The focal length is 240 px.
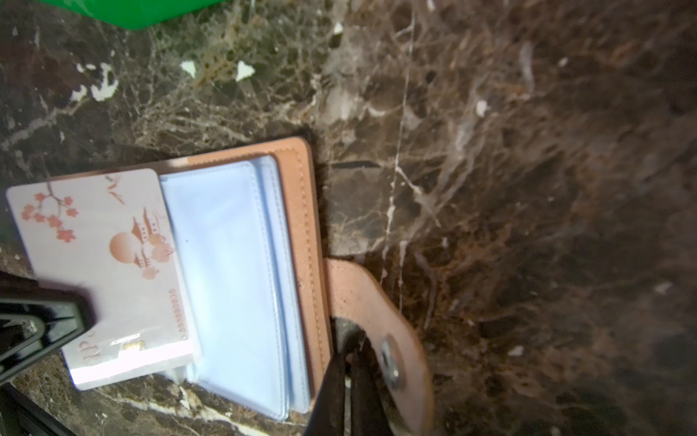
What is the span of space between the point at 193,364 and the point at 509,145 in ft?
0.510

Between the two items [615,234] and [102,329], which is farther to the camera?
[102,329]

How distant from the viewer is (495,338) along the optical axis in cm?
7.7

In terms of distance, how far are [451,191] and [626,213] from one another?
4.1 centimetres

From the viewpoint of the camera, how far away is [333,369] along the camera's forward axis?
80 millimetres

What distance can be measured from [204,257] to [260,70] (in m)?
0.072

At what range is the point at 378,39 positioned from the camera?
0.243 ft

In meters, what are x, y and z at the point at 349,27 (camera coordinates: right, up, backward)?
(0.001, 0.058, -0.076)

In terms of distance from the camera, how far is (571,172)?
0.209 ft

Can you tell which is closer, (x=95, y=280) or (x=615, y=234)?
(x=615, y=234)

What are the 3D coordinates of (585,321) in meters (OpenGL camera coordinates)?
(0.067, -0.025, -0.068)

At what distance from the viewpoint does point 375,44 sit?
0.244 ft

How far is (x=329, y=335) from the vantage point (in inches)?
3.72

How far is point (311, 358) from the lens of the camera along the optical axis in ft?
0.326

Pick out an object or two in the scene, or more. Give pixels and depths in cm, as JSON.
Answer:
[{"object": "snap strap", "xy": [377, 320], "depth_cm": 8.5}, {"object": "whitish credit card", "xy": [106, 263], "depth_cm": 10.3}]

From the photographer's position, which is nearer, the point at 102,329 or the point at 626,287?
the point at 626,287

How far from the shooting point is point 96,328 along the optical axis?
108 millimetres

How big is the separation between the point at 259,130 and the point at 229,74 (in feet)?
0.077
